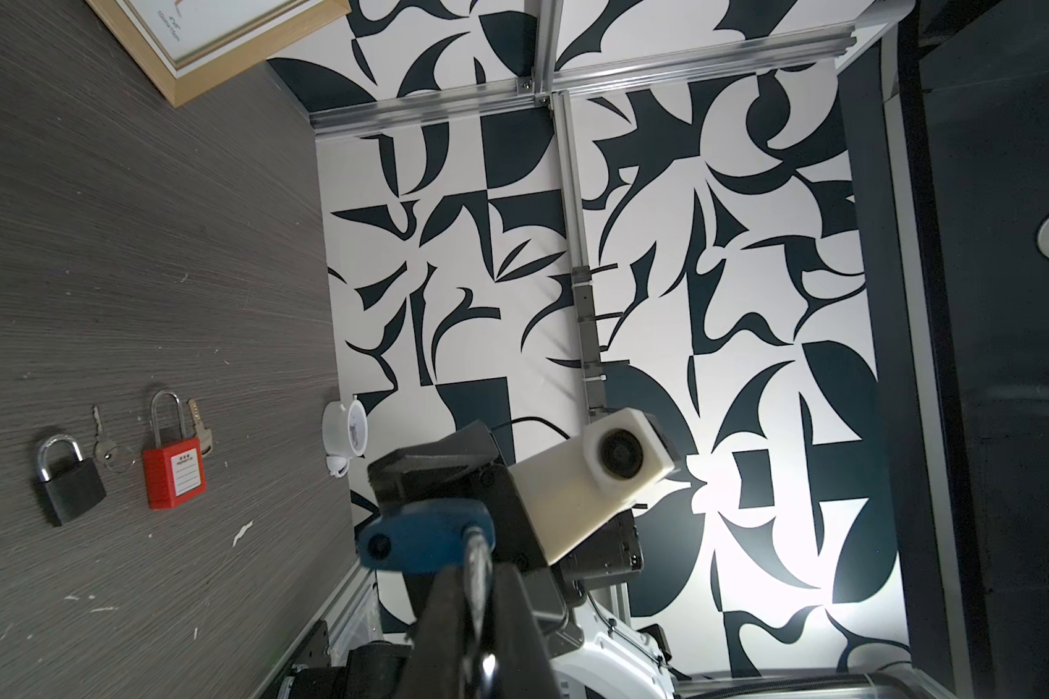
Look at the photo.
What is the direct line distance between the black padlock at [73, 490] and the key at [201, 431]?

Going straight from the black padlock at [73, 490] to the key at [201, 431] covers 12.5 cm.

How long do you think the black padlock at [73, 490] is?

The actual length of the black padlock at [73, 490] is close to 5.2 cm.

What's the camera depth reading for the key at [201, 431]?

Seen from the camera, the key at [201, 431] lies at a depth of 38.9 cm.

